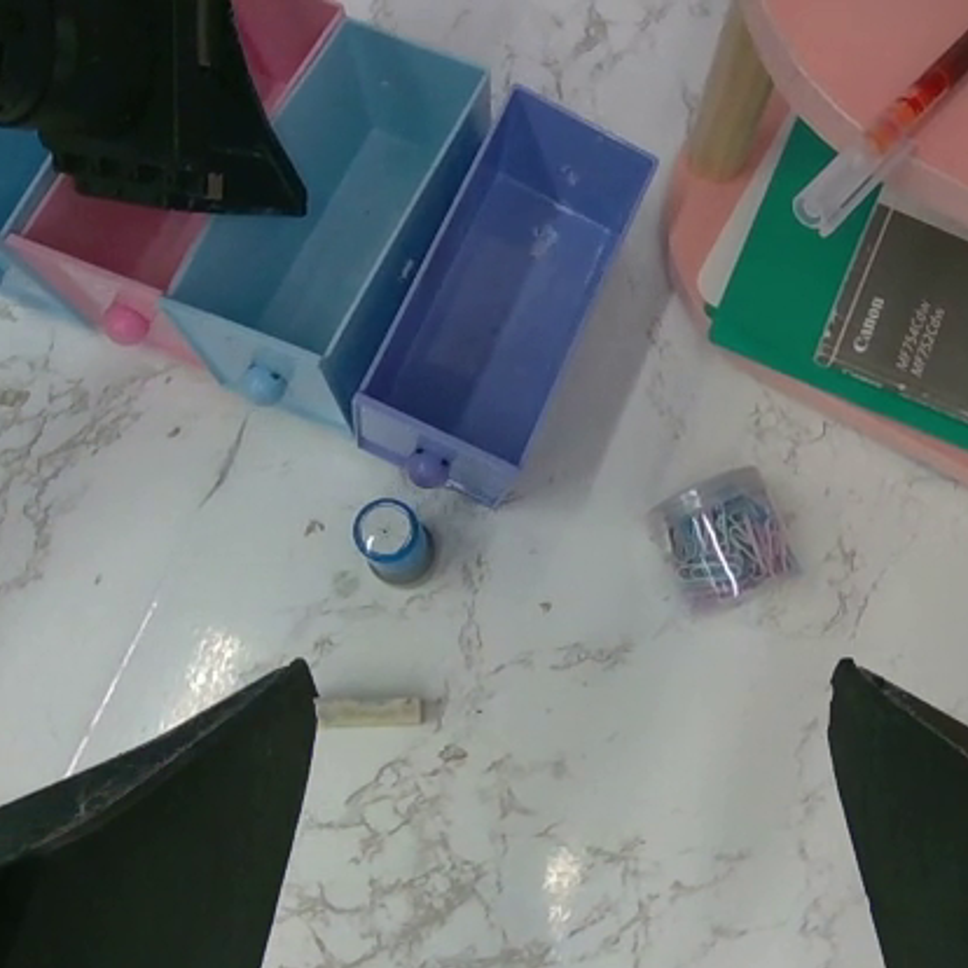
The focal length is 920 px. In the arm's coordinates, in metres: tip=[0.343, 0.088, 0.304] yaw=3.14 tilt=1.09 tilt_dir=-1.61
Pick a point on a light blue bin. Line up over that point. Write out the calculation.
Light blue bin: at (281, 302)
Spot straight below the gripper: (532, 746)
Gap right in the image ≈ -0.127 m
Gap up in the image ≈ 0.220 m
Image right, in the arm's axes = (cos(yaw), sin(yaw)) = (cos(3.14), sin(3.14)) = (-1.000, 0.002)
Image up, in the arm's axes = (-sin(yaw), cos(yaw)) = (-0.002, -1.000)
Move = gap right × image right + gap up × image up = -0.127 × (-1.000, 0.002) + 0.220 × (-0.002, -1.000) = (0.127, -0.220) m
Goal = tip + move = (0.343, 0.088) + (0.127, -0.220) = (0.470, -0.132) m
Length of the move = √(0.127² + (-0.220)²) = 0.254 m
Lined up before moving (within 0.02 m)? 0.254 ≥ 0.02, so no
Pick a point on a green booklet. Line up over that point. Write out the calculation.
Green booklet: at (945, 337)
Spot straight below the gripper: (532, 746)
Gap right in the image ≈ 0.197 m
Gap up in the image ≈ 0.189 m
Image right, in the arm's axes = (cos(yaw), sin(yaw)) = (cos(3.14), sin(3.14)) = (-1.000, 0.002)
Image up, in the arm's axes = (-sin(yaw), cos(yaw)) = (-0.002, -1.000)
Move = gap right × image right + gap up × image up = 0.197 × (-1.000, 0.002) + 0.189 × (-0.002, -1.000) = (-0.197, -0.189) m
Goal = tip + move = (0.343, 0.088) + (-0.197, -0.189) = (0.146, -0.101) m
Length of the move = √((-0.197)² + (-0.189)²) = 0.273 m
Lined up before moving (within 0.02 m)? 0.273 ≥ 0.02, so no
